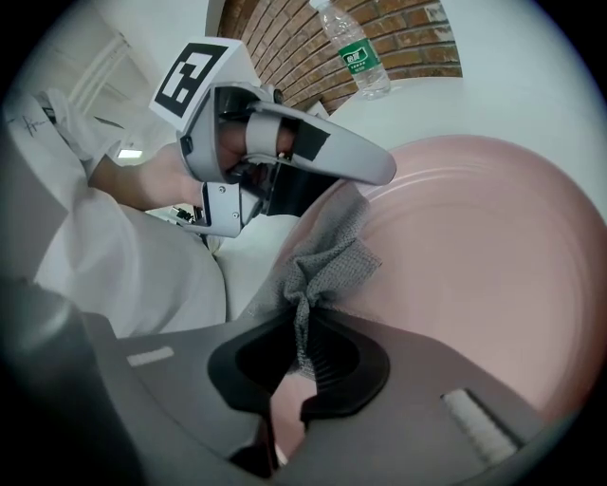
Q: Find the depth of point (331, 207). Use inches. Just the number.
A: 4.8
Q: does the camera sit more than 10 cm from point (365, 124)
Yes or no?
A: yes
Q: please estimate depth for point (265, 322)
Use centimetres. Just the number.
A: 7.7
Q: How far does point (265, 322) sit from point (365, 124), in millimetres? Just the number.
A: 285
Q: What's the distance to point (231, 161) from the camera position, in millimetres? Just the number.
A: 85
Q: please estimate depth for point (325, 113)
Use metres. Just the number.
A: 0.626
